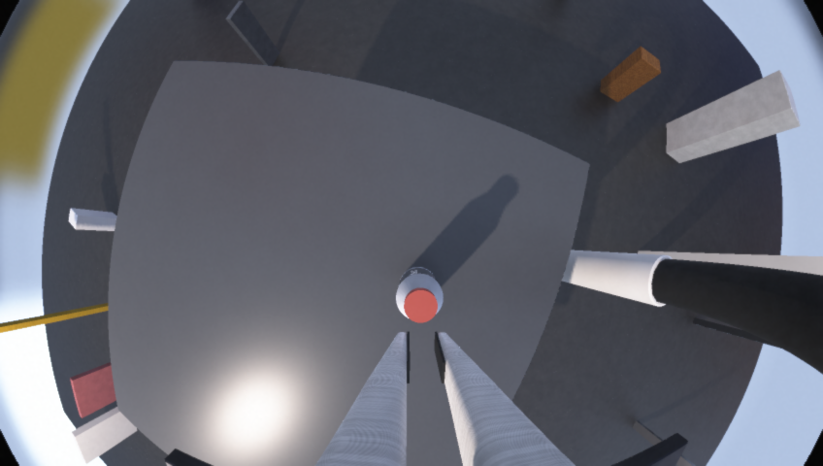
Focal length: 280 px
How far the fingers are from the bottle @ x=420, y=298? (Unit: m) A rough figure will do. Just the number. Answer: 0.08
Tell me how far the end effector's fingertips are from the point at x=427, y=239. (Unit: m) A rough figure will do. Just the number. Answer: 0.21
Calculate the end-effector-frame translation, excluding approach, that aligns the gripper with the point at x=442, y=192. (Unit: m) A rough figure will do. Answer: right by 0.04, up by 0.12
